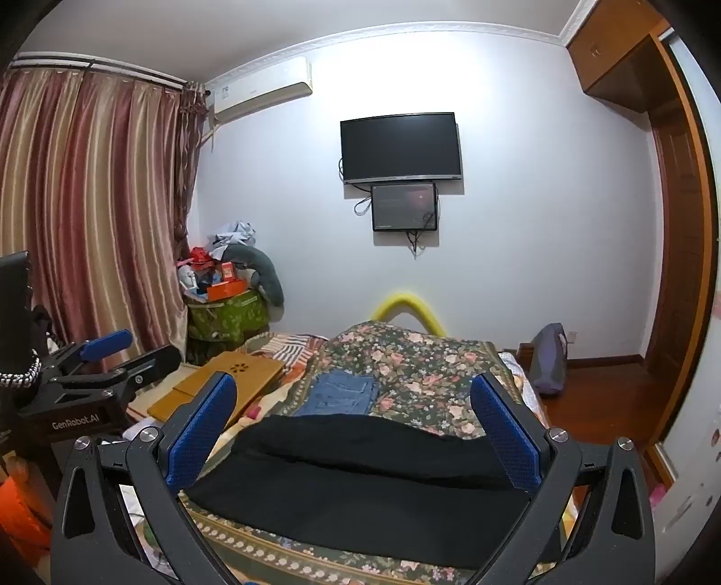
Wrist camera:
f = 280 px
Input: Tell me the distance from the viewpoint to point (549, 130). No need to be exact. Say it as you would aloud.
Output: Four feet.
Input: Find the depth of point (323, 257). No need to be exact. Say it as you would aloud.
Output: Six feet.
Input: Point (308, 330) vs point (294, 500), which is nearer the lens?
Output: Point (294, 500).
